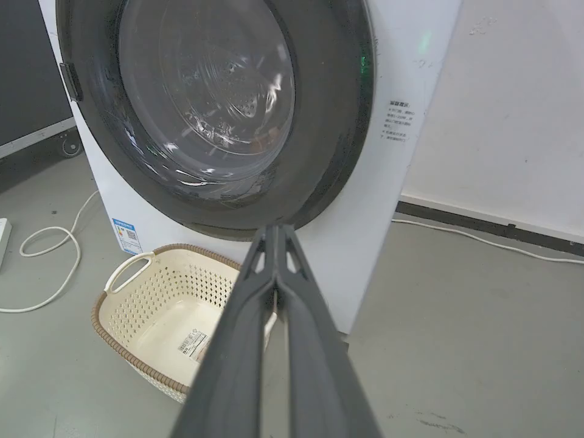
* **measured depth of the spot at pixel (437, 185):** 945mm
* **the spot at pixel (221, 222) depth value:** 494mm
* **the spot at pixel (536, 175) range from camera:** 839mm
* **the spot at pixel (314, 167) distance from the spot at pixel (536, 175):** 782mm
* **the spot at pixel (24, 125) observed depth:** 961mm
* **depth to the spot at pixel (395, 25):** 311mm
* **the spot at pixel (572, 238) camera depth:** 889mm
